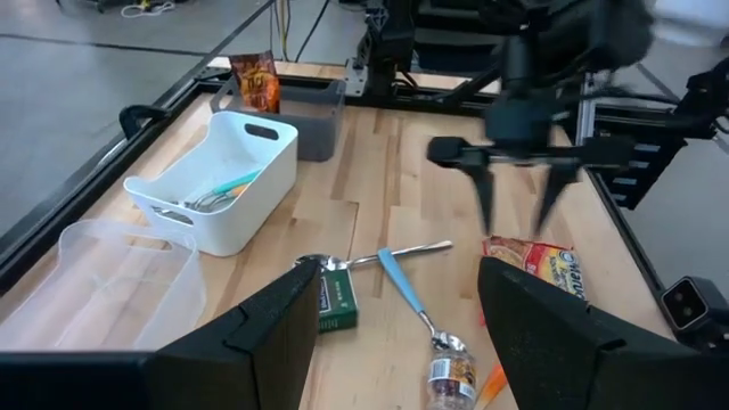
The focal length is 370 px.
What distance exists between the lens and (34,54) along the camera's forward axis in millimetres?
3013

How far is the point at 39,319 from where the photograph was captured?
37.7 cm

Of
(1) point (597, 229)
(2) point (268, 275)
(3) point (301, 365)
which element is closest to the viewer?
(3) point (301, 365)

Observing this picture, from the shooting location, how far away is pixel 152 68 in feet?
9.56

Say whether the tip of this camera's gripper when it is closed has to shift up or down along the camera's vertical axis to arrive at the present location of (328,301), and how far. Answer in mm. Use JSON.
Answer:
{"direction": "down", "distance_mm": 75}

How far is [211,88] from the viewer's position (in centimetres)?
74.7

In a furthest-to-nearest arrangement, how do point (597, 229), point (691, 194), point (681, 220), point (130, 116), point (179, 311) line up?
1. point (691, 194)
2. point (681, 220)
3. point (130, 116)
4. point (597, 229)
5. point (179, 311)

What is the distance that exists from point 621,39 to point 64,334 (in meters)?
0.58

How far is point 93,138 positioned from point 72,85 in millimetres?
828

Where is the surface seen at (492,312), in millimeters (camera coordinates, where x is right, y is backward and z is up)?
(33, -96, -27)

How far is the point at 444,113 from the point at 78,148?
7.562 feet

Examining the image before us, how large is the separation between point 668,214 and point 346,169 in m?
1.95

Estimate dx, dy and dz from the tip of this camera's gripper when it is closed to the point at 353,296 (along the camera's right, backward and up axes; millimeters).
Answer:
(-24, -269, -71)

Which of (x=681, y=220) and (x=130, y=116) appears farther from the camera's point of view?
(x=681, y=220)

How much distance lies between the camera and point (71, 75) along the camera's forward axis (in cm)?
277.5

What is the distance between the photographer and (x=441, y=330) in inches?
15.25

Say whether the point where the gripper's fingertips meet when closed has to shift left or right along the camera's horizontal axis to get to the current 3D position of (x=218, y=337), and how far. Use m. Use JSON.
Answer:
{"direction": "left", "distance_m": 0.035}

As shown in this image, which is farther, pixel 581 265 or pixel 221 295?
pixel 581 265

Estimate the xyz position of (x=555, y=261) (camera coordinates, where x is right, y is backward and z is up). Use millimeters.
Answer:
(212, -416, -60)

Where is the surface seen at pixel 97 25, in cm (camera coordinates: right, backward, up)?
(-263.2, -355.1, 178.0)

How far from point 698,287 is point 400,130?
469mm

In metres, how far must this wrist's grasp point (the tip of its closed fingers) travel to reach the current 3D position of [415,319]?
0.31

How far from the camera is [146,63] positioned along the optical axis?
9.778 ft

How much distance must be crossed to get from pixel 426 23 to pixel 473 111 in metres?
0.52

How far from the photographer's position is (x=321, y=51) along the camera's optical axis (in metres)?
2.88

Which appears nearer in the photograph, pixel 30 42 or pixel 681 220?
pixel 681 220

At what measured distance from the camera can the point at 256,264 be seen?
1.449ft
